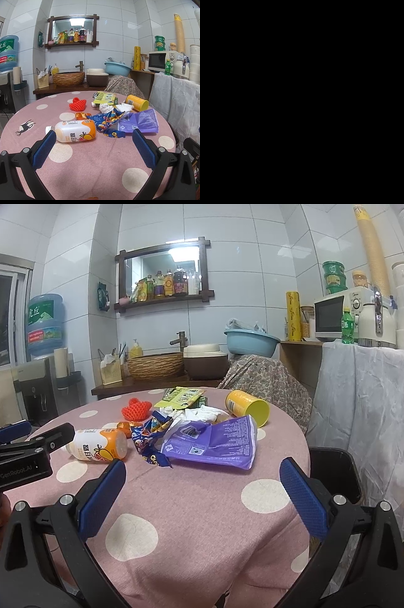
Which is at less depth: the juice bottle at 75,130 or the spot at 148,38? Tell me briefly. the juice bottle at 75,130
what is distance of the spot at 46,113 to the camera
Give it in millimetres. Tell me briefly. Somewhere near 389 mm.
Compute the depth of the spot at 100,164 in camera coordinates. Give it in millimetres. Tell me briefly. Somewhere near 184 mm.
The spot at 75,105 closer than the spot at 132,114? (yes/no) No.
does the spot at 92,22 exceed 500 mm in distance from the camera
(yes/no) Yes.
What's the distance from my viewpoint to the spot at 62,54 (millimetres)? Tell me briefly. Estimated at 1156 mm.
